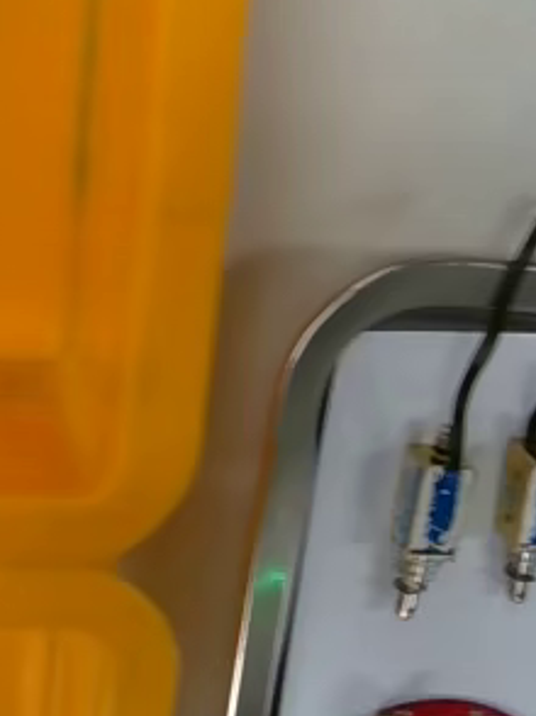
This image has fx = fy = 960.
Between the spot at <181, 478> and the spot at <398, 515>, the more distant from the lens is the spot at <398, 515>.
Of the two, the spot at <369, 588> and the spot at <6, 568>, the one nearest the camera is the spot at <6, 568>.
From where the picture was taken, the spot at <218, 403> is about 26.3 cm away.
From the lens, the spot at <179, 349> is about 18.3 cm away.
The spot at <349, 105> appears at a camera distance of 24.5 cm.
